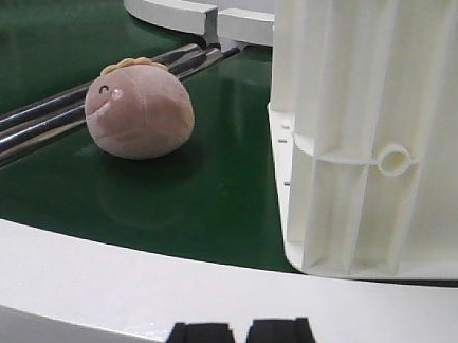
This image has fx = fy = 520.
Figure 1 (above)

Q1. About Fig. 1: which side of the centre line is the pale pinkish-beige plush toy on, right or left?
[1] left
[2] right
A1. 1

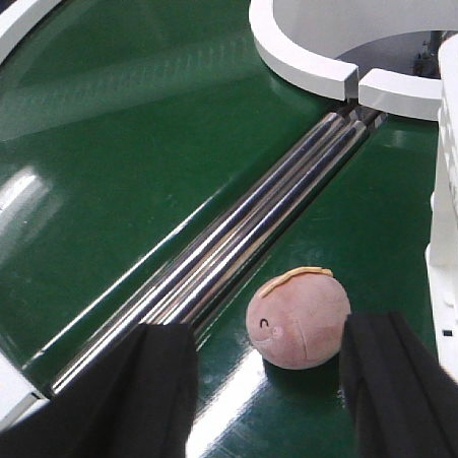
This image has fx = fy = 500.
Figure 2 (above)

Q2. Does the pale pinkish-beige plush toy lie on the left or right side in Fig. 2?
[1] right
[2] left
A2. 1

